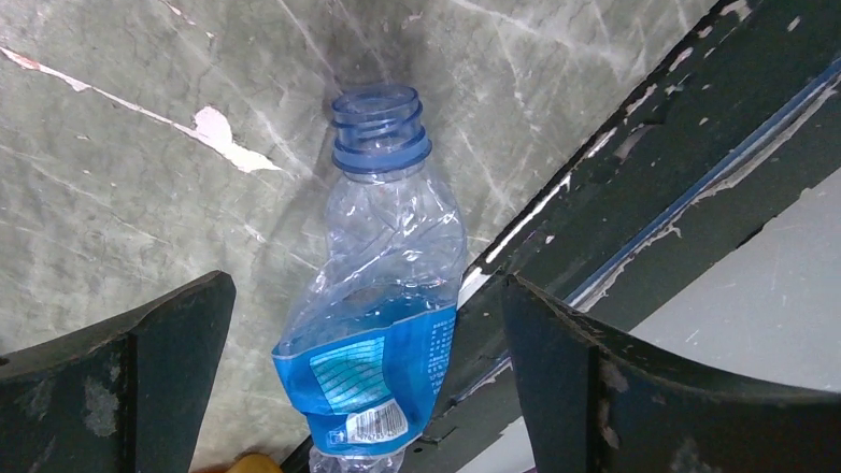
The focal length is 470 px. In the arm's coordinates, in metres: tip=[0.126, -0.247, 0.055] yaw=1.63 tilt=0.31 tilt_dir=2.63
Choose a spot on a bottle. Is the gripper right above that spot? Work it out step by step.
Bottle: at (360, 350)
Spot straight below the gripper: (349, 204)
Error right in the picture: about 0.000 m
Error up in the picture: about -0.059 m
Picture right, in the arm's axes = (cos(yaw), sin(yaw)) = (cos(1.63), sin(1.63)) = (-0.059, 0.998)
Picture up, in the arm's axes = (-sin(yaw), cos(yaw)) = (-0.998, -0.059)
Move = error right * picture right + error up * picture up = 0.000 * (-0.059, 0.998) + (-0.059) * (-0.998, -0.059) = (0.059, 0.003) m
Goal = tip + move = (0.126, -0.247) + (0.059, 0.003) = (0.185, -0.244) m
Distance to move = sqrt(0.059^2 + 0.003^2) = 0.059 m
Lined up (within 0.02 m)? 0.059 >= 0.02, so no
